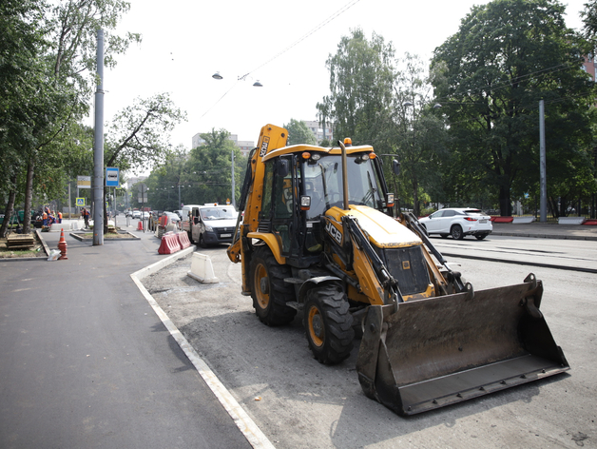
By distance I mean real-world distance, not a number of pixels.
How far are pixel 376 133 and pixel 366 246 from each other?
30.9 metres

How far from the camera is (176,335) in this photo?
238 inches

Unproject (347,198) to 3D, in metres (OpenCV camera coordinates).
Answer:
(0.65, -0.35, 5.58)

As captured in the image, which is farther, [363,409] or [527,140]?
[527,140]

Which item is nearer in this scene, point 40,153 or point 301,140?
point 40,153

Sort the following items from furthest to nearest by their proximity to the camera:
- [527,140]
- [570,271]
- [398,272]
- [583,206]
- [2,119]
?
[583,206], [527,140], [2,119], [570,271], [398,272]

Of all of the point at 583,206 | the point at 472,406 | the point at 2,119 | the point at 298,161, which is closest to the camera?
the point at 472,406

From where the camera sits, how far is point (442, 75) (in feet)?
112

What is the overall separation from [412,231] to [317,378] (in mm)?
2292

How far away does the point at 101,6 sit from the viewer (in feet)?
73.4

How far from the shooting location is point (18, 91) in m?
11.9

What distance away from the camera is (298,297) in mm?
5520

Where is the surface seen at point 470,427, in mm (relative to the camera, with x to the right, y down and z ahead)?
(1410, 1668, 3449)

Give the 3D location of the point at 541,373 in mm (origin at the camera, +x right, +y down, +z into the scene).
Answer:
(2460, 1507, 4250)

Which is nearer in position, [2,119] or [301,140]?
[2,119]

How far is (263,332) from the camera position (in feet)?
20.7

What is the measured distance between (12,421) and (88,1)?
2423cm

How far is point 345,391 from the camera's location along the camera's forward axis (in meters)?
4.18

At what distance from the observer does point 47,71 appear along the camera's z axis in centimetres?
1405

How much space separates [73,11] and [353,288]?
932 inches

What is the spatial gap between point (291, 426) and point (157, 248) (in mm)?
16132

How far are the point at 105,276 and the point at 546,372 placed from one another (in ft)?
34.1

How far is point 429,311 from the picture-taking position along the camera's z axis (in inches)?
165
